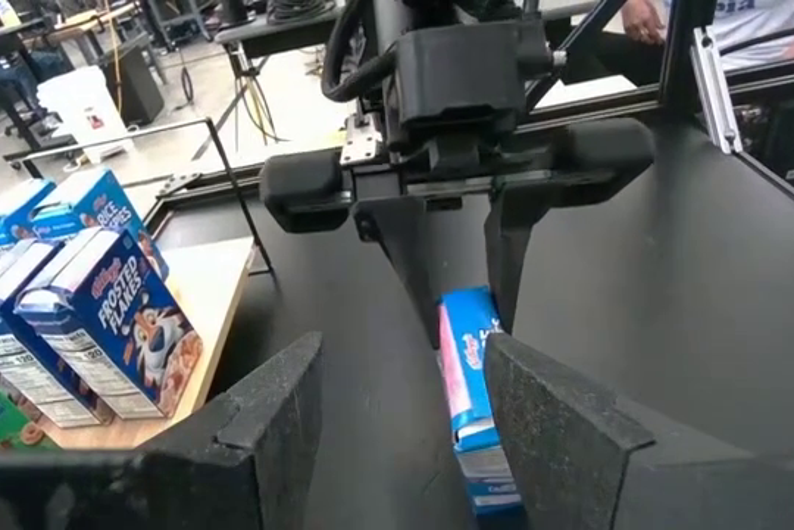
> Looking at this photo, what's the depth of the blue cereal carton near x=99, y=306?
28.3 cm
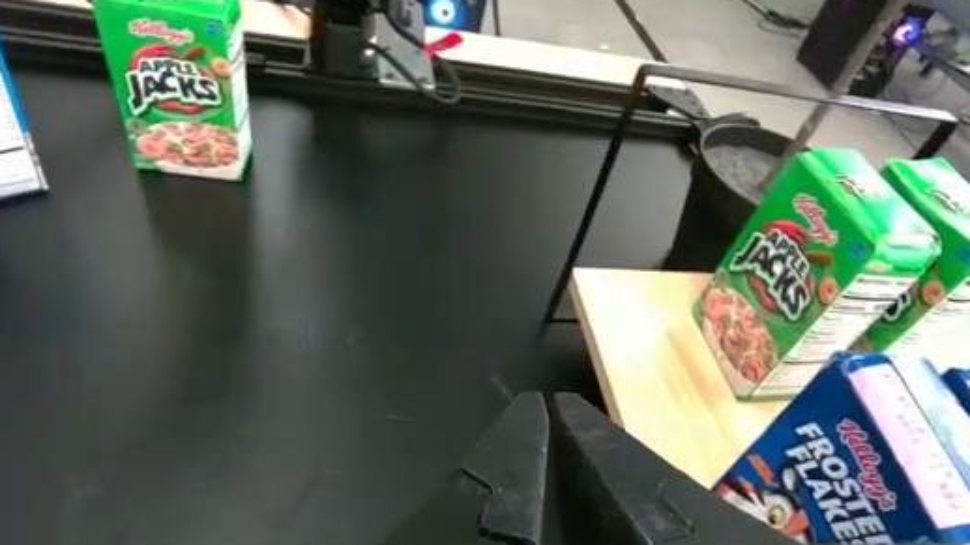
> Looking at this photo, what's the depth of the blue cereal carton near x=869, y=472?
19.1 cm
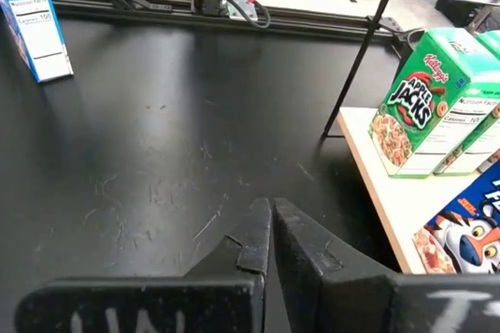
> Looking at this photo, what's the depth of the blue cereal box near x=485, y=235?
19.9 cm
